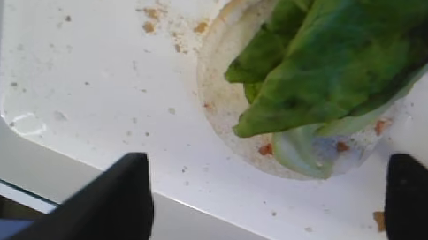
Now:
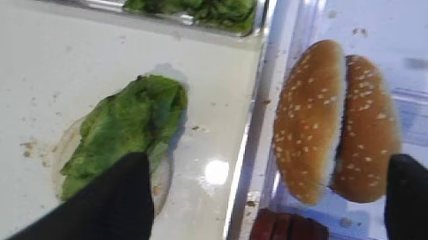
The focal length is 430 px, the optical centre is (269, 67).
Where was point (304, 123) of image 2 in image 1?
out of view
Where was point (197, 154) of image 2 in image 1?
out of view
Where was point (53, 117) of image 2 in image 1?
out of view
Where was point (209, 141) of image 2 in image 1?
out of view
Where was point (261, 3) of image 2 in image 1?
out of view
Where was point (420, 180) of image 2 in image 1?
on the gripper
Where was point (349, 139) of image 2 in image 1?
out of view
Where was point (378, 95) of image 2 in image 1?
out of view
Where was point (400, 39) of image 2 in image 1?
out of view
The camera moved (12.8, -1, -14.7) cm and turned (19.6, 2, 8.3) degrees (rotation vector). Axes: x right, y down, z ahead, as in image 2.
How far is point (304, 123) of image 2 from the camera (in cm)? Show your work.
Match in image 1: out of view, so can't triangulate
Estimated depth ≈ 22.1 cm
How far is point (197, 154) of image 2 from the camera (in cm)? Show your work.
Match in image 1: out of view, so can't triangulate
Estimated depth ≈ 32.1 cm
